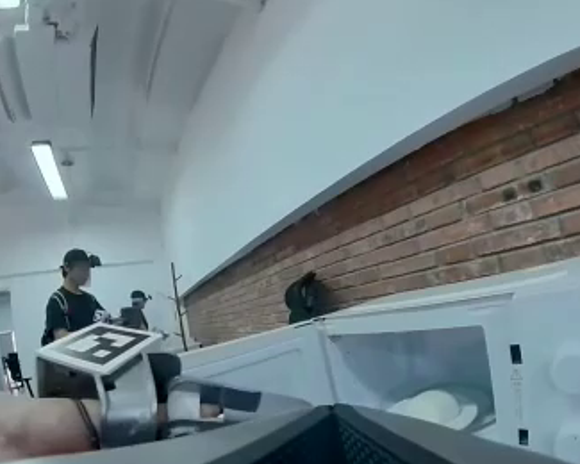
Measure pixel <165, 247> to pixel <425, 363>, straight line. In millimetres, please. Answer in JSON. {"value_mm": 4593}
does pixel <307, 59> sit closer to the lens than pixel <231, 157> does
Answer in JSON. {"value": true}
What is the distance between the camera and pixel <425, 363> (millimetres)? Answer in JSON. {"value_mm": 551}
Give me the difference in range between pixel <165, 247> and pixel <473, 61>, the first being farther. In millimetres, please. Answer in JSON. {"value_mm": 3921}
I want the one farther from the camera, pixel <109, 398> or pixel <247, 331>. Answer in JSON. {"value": "pixel <247, 331>"}
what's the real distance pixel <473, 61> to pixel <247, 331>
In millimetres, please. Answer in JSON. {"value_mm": 2118}
